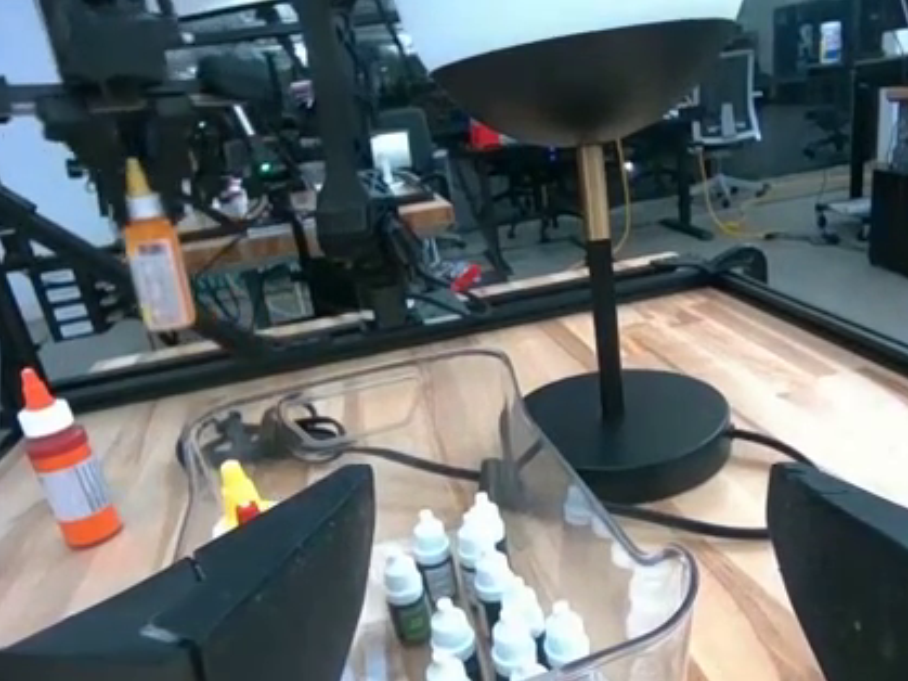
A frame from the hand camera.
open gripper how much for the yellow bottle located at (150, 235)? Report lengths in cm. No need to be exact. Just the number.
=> 3
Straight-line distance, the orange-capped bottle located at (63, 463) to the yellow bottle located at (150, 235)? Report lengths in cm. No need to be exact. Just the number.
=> 16
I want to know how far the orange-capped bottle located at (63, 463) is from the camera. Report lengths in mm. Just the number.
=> 439
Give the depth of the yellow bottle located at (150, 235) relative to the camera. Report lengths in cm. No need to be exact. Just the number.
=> 46
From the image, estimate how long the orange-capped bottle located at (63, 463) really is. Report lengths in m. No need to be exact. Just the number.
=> 0.12
